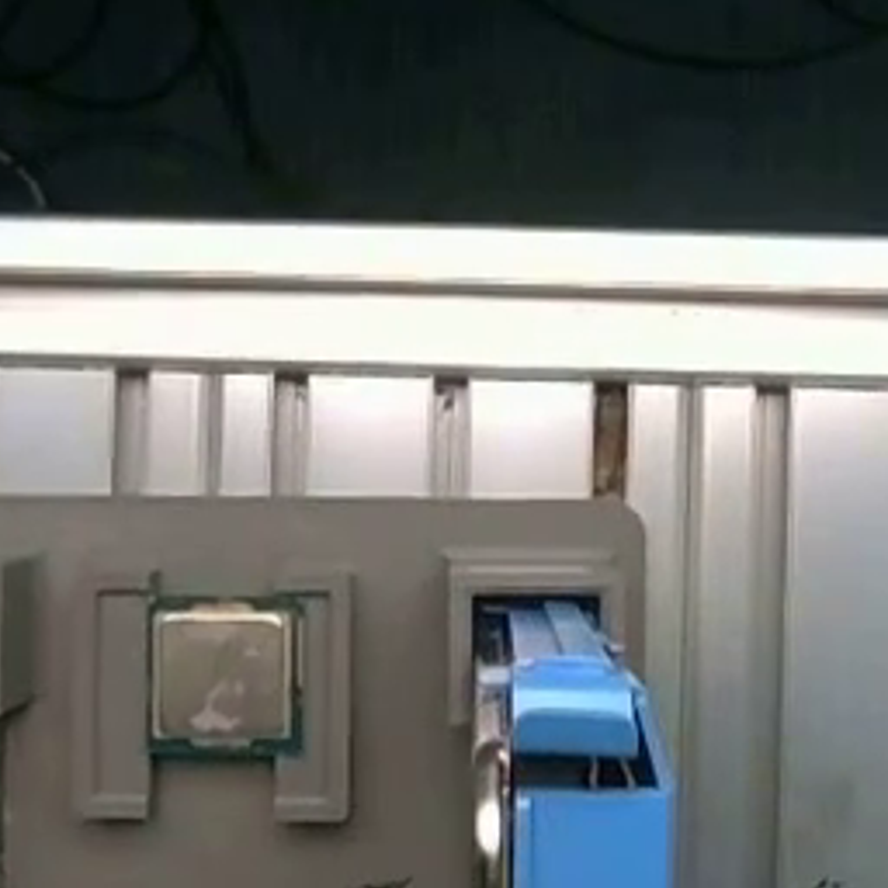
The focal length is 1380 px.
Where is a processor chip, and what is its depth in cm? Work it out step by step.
Location: (220, 653)
Edges: (223, 601), (223, 754)
Size in the image = 754 - 601 = 153 px
Actual size ≈ 3.6 cm
Depth = focal length × actual size / size in the image = 1380 × 3.6 / 153 = 32.5 cm
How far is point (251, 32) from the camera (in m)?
1.175
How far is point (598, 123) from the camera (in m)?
1.165
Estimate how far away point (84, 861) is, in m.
0.331
